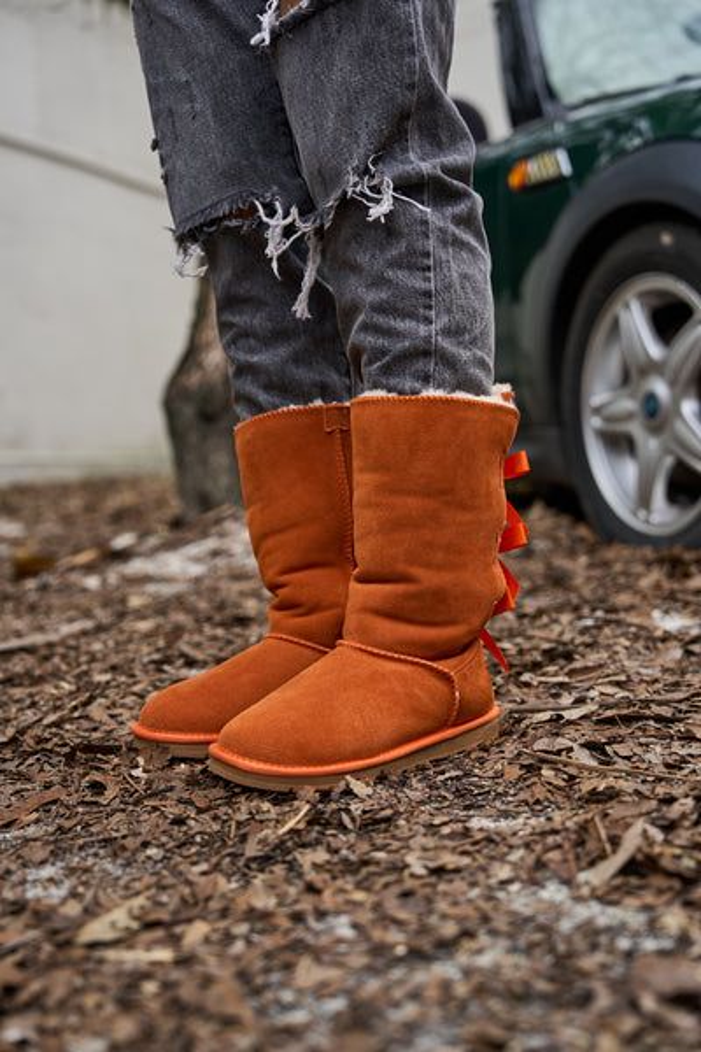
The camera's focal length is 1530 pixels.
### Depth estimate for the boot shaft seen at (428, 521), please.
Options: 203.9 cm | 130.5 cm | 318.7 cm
130.5 cm

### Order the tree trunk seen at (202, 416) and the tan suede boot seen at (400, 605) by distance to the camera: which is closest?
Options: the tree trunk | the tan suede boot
the tan suede boot

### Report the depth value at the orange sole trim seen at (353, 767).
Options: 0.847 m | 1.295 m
1.295 m

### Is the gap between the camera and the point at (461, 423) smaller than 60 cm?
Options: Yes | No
No

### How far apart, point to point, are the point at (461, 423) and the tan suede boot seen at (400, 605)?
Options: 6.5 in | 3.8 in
6.5 in

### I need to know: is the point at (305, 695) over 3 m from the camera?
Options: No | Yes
No

